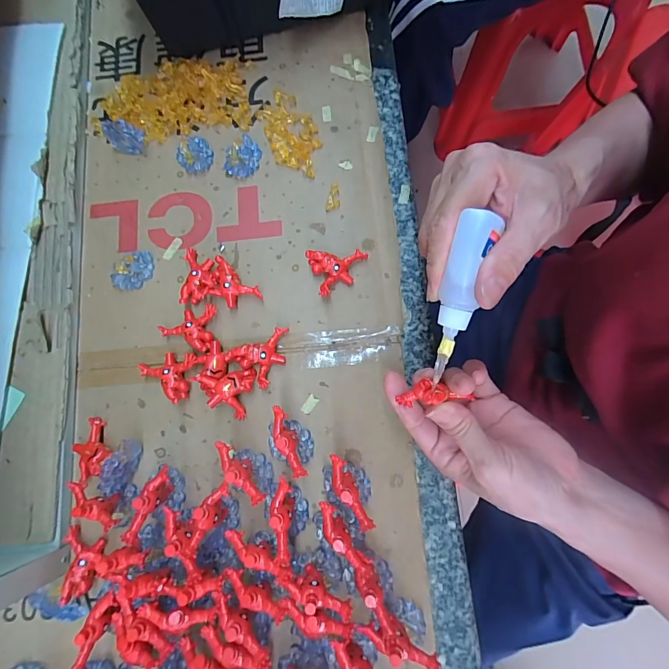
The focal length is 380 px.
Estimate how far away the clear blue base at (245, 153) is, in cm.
33.9
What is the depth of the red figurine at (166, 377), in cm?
30.6
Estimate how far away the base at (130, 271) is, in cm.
32.8
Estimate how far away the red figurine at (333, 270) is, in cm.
31.1
